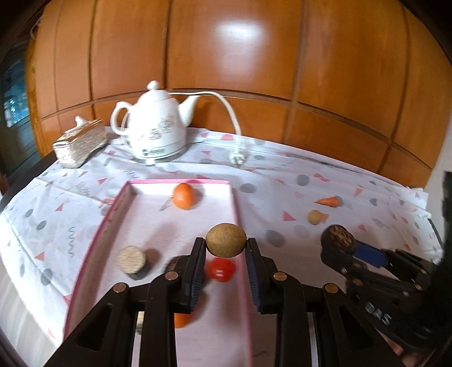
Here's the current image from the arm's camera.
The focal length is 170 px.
**Question:** Sweeping sideways from the photo's centre, which direction gets you to the shiny tissue box at (79,142) before you hit the edge, left or right?
A) right
B) left
**Answer:** B

**Question:** Which way do you tap the tan round fruit at (225,240), right or left in this view, to close the gap between it and the white kettle at (157,122)?
A) left
B) right
**Answer:** A

